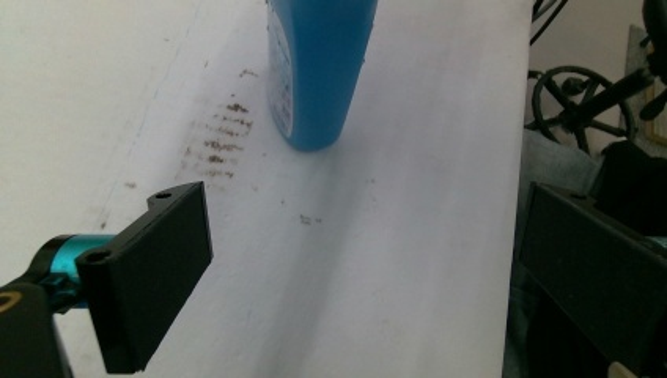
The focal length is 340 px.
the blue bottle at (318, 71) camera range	17.7 centimeters
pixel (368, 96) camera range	28.4 centimeters
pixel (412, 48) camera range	30.3 centimeters
